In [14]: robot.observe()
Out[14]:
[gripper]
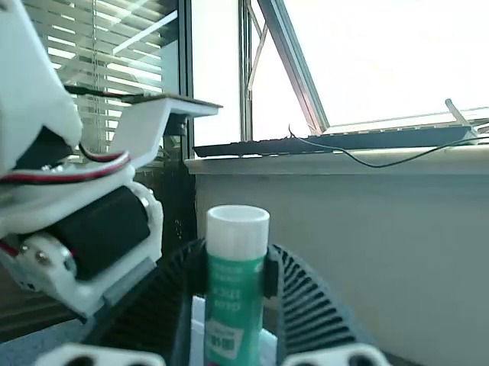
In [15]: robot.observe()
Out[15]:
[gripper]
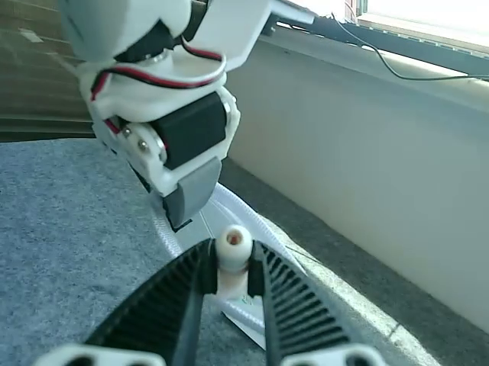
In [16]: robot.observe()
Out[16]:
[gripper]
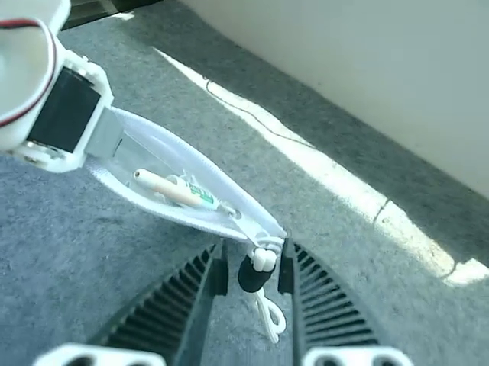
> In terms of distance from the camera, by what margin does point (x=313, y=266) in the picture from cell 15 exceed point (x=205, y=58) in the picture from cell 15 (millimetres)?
308 mm.
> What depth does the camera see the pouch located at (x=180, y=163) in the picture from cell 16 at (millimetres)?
195 mm.
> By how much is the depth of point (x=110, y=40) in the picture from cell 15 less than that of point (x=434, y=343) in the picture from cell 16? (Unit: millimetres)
205 mm.
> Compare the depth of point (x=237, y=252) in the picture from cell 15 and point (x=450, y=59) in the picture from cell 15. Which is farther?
Point (x=450, y=59) in the picture from cell 15.
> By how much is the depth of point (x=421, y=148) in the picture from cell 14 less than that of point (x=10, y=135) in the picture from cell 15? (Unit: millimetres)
251 mm.
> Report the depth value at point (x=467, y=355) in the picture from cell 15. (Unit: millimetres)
376 mm.
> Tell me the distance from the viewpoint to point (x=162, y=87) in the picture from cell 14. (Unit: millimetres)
740 mm.
